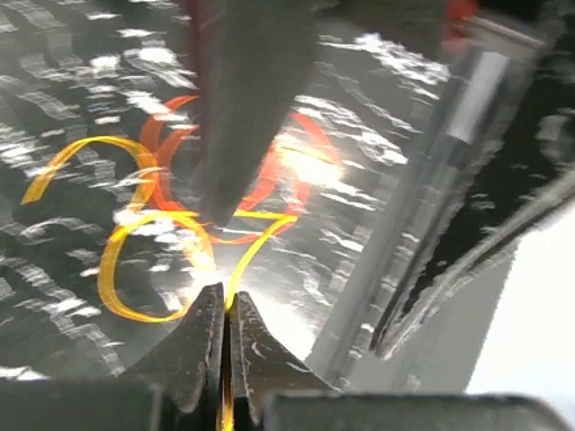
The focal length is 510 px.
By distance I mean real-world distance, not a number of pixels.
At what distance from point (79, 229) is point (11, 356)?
11.5 centimetres

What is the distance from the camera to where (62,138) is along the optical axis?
0.429 metres

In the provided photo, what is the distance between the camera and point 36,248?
40.3 centimetres

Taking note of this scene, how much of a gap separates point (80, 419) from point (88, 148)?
0.440m

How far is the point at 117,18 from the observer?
1.537 ft

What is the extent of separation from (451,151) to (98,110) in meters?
0.355

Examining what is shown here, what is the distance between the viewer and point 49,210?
41.2 centimetres

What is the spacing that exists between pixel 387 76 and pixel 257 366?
0.502 metres

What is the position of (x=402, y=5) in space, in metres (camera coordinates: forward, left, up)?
(0.140, -0.030, 0.055)

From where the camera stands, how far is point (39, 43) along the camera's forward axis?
0.441 meters

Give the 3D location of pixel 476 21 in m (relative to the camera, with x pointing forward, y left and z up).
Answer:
(0.136, -0.048, 0.049)

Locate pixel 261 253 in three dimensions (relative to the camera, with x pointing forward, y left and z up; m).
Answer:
(0.462, 0.024, -0.035)

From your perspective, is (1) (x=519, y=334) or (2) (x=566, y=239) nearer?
(1) (x=519, y=334)

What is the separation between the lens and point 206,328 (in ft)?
0.346

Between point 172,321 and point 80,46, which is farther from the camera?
point 80,46

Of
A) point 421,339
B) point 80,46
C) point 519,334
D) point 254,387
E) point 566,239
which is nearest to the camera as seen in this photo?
point 254,387

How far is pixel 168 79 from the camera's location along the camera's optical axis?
471 millimetres

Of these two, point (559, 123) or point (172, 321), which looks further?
point (172, 321)

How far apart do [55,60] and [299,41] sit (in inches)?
14.31

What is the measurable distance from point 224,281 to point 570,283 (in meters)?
0.373

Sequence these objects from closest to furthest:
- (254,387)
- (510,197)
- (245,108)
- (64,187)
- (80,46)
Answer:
(254,387), (510,197), (245,108), (64,187), (80,46)

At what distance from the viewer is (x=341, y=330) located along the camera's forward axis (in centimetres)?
47.3

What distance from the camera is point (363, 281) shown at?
49.0cm
